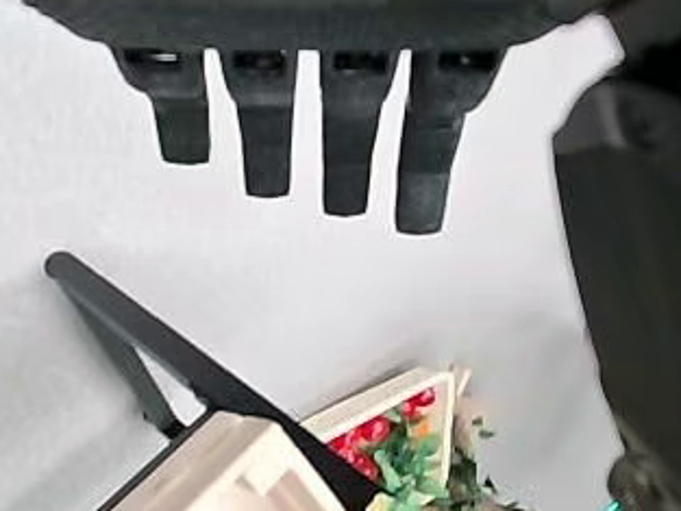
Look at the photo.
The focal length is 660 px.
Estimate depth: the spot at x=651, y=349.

7 centimeters.

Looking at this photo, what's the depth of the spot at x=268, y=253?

90 centimeters.

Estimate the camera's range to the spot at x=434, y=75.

10 centimeters.

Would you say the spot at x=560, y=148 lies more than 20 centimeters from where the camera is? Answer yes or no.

No.

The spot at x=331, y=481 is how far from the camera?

42 centimeters.

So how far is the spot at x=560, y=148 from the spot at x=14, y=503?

82 centimeters.

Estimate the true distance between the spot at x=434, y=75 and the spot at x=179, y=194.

69 centimeters.

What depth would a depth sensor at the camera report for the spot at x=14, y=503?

73 centimeters.

